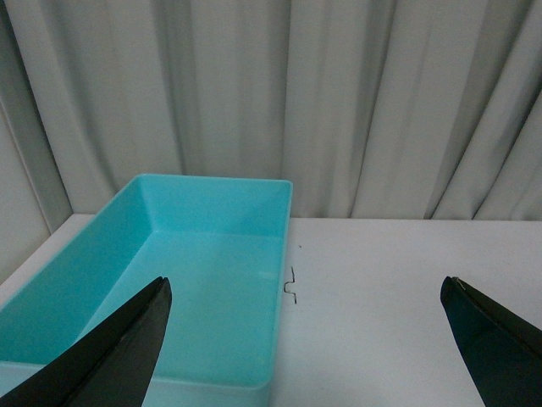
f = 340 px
Please tell me whether the point at (74, 374) or the point at (98, 220) is farther from the camera. Answer: The point at (98, 220).
Range to the point at (312, 342)? Answer: About 382 millimeters.
Judging from the image, how far is the point at (74, 374) from the point at (98, 220)? Answer: About 395 millimeters.
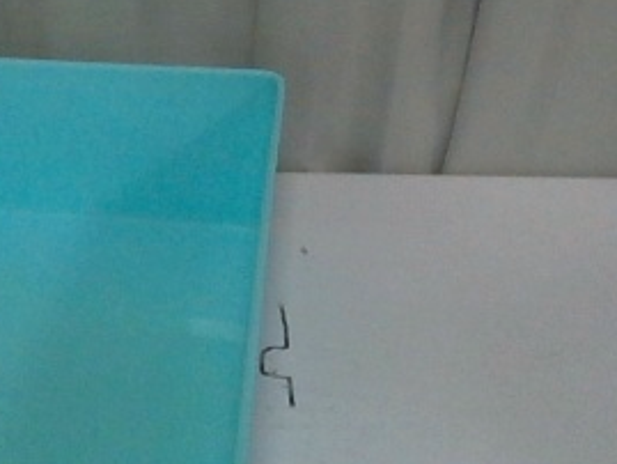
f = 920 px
Please tell me whether the point at (72, 393) or the point at (496, 295) is farther from the camera. Answer: The point at (496, 295).
Range to the worktop near (567, 368)? Answer: About 480 millimeters.
Judging from the image, how far is the worktop near (567, 368) from the point at (30, 56)? Answer: About 348 millimeters.
